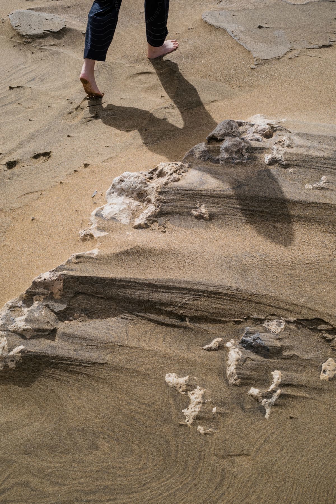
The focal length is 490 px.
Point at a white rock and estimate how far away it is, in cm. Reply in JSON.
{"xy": [135, 197], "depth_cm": 296.6}
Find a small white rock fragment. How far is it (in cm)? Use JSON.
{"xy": [271, 389], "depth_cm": 235.1}
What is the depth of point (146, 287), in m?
2.579
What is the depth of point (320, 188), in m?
2.832
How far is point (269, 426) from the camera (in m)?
2.300
